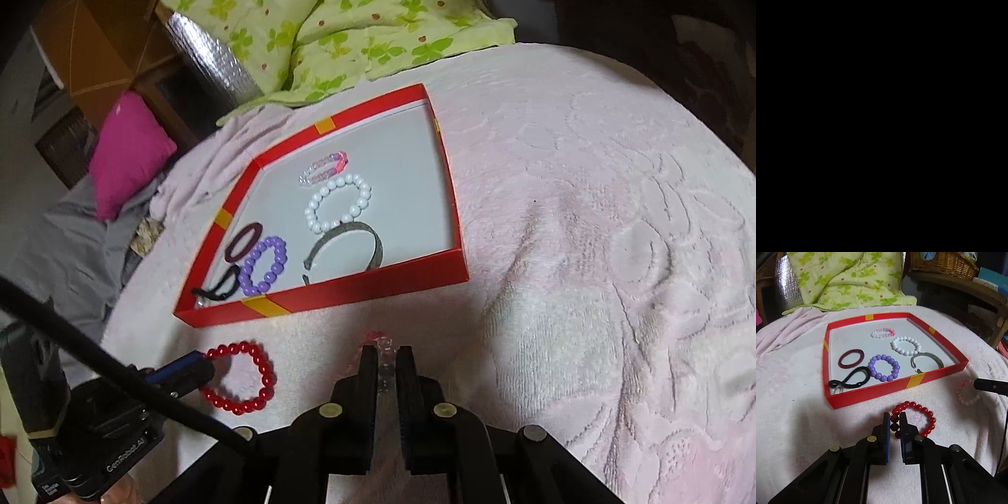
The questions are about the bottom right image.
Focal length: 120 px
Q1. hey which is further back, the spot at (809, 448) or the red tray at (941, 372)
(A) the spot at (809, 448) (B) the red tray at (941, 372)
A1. (B)

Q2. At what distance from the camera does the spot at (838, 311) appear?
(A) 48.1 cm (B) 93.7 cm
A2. (A)

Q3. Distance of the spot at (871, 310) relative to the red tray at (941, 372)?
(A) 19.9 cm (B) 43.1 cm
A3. (B)

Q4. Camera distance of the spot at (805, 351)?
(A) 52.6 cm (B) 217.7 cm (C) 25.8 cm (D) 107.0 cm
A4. (C)

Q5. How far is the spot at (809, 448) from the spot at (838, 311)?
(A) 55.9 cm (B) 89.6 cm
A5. (A)

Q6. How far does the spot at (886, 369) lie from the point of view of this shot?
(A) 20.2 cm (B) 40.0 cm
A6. (A)

